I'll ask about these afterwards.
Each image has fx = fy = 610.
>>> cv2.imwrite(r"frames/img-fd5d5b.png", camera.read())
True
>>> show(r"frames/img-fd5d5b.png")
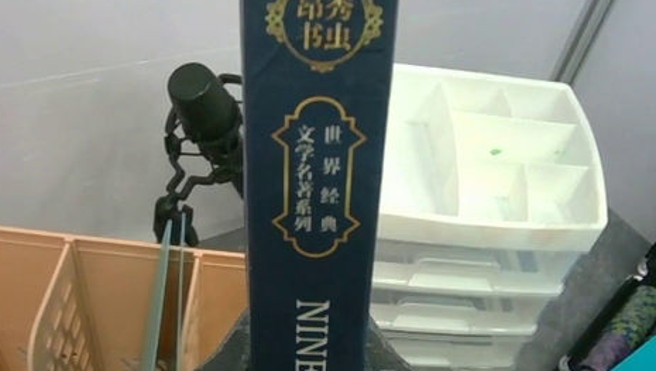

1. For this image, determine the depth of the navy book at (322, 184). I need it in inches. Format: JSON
{"value_in": 2.8}
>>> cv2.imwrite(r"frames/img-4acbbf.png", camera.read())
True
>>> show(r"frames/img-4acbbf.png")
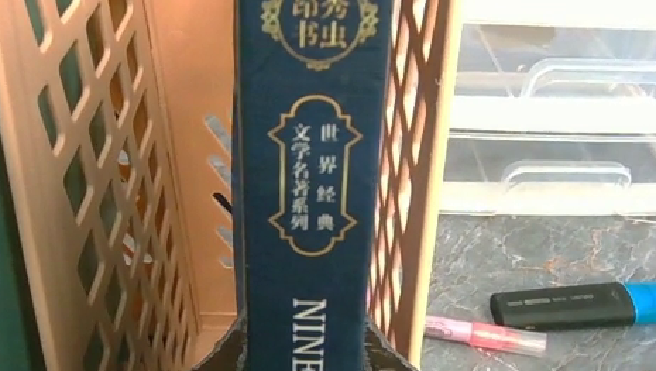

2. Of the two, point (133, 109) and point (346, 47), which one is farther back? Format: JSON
{"value": "point (133, 109)"}
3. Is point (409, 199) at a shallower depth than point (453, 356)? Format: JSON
{"value": true}
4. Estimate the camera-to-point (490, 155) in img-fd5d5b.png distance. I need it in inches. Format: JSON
{"value_in": 21.8}
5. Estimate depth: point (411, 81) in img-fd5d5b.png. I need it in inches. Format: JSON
{"value_in": 23.9}
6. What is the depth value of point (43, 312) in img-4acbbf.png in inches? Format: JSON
{"value_in": 5.0}
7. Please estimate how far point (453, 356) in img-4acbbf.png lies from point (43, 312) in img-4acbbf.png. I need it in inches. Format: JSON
{"value_in": 9.3}
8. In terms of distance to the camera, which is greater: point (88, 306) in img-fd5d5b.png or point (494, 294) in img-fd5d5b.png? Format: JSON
{"value": "point (494, 294) in img-fd5d5b.png"}
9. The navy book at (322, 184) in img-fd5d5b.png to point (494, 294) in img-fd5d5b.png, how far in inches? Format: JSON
{"value_in": 21.4}
